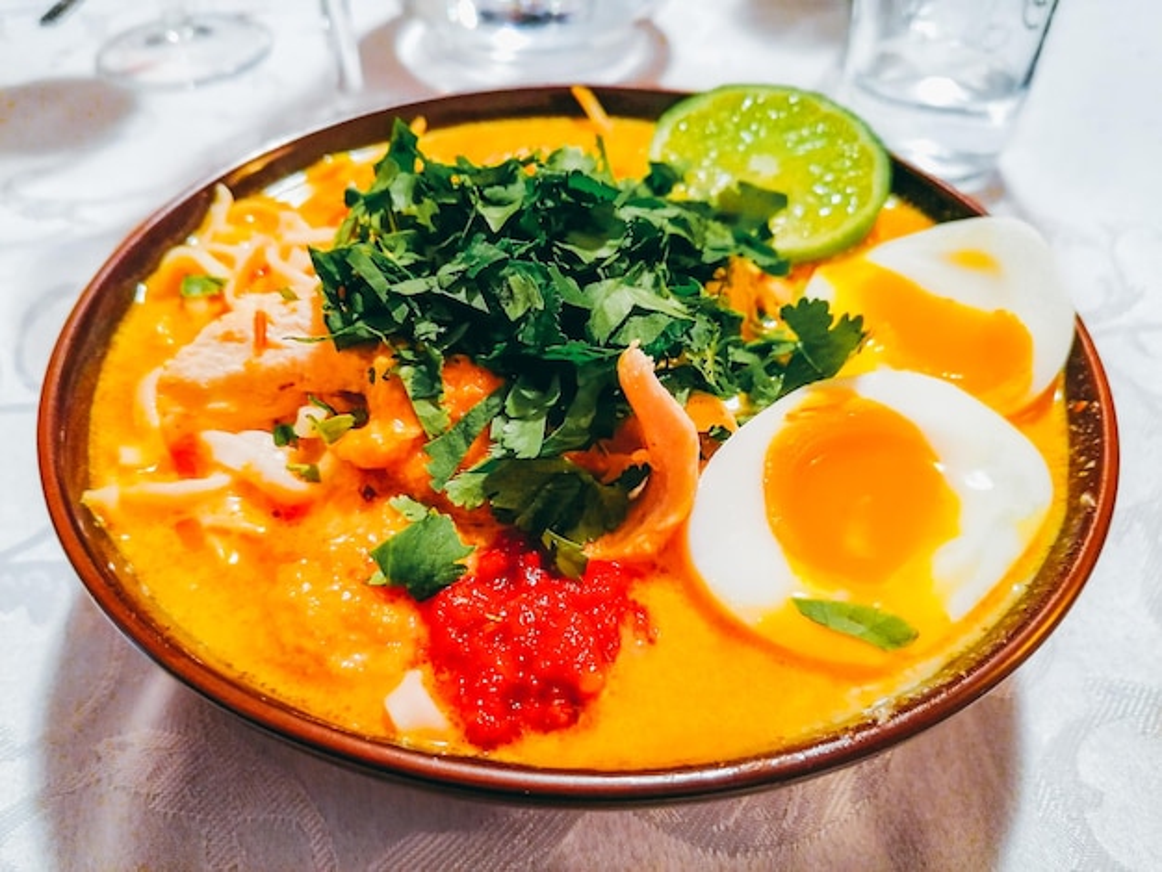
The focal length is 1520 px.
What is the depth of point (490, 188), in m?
0.28
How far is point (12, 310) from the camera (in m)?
0.33
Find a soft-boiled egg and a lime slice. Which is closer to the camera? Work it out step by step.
Soft-boiled egg: at (865, 511), depth ≈ 25.1 cm
Lime slice: at (782, 160), depth ≈ 31.6 cm
Comparison: 25.1 < 31.6
Closer: soft-boiled egg
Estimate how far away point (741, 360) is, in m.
0.27
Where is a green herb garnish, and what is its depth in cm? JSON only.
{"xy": [555, 310], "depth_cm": 25.5}
